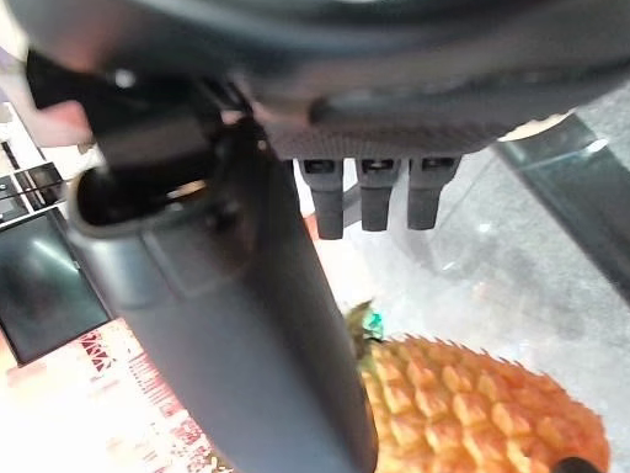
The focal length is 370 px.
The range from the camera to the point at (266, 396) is 68 mm.
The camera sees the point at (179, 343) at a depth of 61 mm.
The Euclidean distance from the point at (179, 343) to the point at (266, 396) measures 20 mm.
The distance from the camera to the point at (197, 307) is 56 mm.
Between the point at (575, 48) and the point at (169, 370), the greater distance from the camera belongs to the point at (169, 370).
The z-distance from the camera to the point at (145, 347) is 65 mm.
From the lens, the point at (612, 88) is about 51 mm away.
